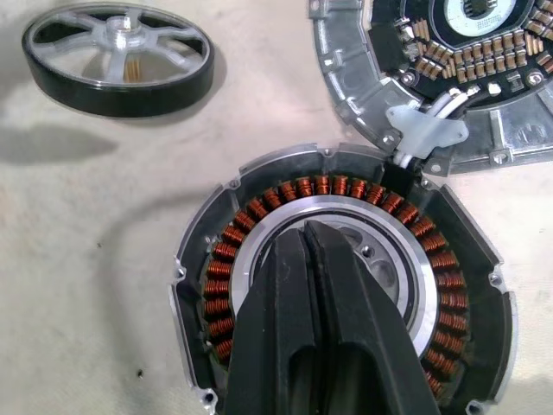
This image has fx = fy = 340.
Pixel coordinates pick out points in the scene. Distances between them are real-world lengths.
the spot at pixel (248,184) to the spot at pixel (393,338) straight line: 0.08 meters
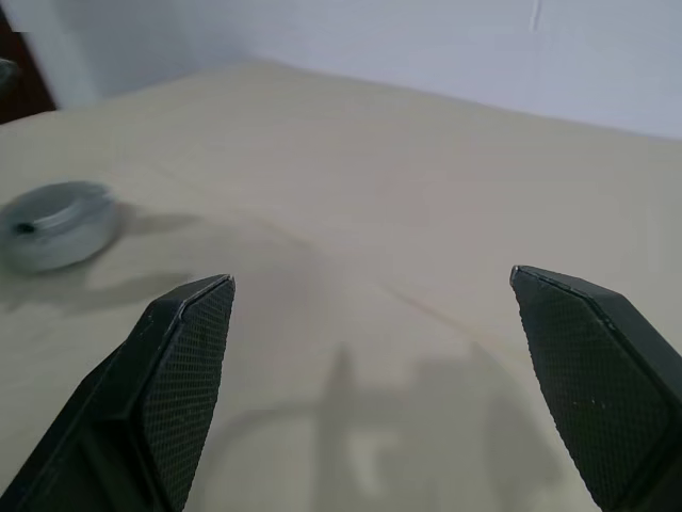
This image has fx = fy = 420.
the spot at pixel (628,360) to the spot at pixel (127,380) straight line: 0.08 meters
